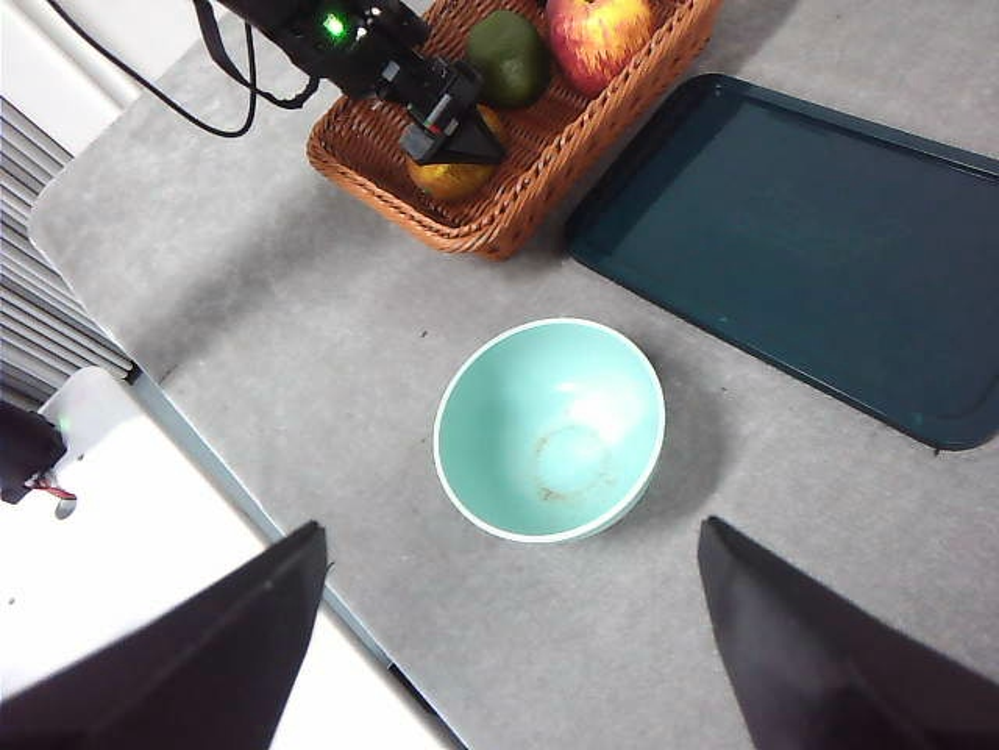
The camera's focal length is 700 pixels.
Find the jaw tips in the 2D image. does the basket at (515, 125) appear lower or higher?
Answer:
In the 2D image, the basket at (515, 125) appears higher than the jaw tips.
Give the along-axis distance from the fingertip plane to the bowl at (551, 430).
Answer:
Estimated 10.4 inches.
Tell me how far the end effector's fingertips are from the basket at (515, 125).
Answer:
17.5 inches.
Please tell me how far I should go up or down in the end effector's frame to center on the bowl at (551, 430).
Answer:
The gripper's vertical error to the bowl at (551, 430), expressed in its own frame, is 4.2 inches down.
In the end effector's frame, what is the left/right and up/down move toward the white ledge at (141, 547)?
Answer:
The gripper should go 9.6 inches left and 8.0 inches down.
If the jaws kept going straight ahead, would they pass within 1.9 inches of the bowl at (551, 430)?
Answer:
No.
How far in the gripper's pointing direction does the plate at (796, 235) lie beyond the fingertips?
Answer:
Still 12.0 inches.
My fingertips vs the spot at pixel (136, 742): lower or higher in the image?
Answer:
The fingertips are higher in the image.
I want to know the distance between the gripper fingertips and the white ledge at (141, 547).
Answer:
Close to 16.9 inches.
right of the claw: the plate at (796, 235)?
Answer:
Yes.
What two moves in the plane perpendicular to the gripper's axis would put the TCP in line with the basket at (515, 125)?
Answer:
Aligning the claw with the basket at (515, 125) in the tool frame takes 0.1 inches right and 2.1 inches up.
